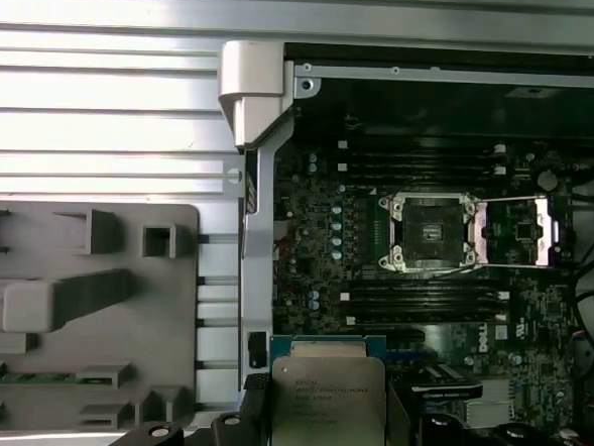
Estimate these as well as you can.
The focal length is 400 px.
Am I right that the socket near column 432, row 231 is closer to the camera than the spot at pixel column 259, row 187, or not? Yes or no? No.
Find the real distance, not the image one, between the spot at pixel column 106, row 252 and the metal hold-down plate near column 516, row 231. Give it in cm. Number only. 38.4
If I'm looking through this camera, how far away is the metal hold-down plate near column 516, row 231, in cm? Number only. 38.0
